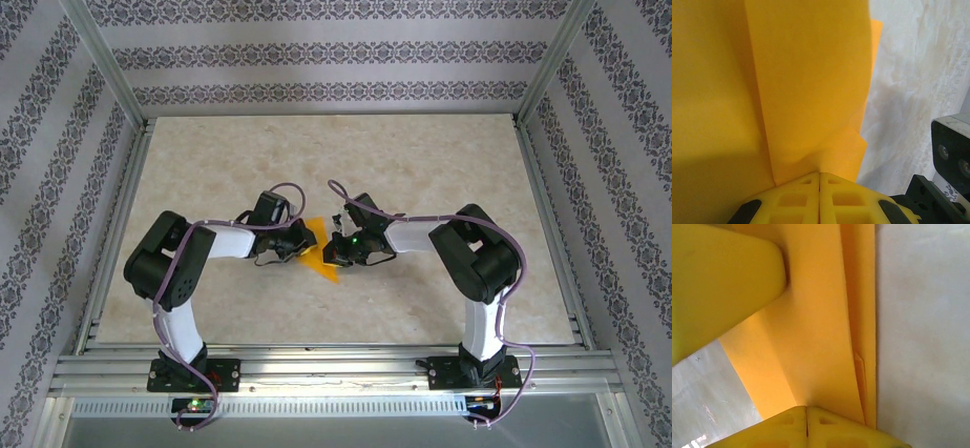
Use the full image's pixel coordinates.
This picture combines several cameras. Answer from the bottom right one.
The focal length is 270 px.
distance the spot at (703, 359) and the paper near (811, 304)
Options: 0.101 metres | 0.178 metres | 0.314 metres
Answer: 0.101 metres
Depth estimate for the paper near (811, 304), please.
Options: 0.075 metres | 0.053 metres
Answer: 0.075 metres
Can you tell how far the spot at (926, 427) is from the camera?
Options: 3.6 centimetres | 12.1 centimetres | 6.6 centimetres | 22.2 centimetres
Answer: 6.6 centimetres
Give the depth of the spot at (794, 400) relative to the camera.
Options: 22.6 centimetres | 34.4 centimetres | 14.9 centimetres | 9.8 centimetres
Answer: 9.8 centimetres
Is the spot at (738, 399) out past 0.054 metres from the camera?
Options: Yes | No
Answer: Yes
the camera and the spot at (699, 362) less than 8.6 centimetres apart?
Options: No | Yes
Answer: No
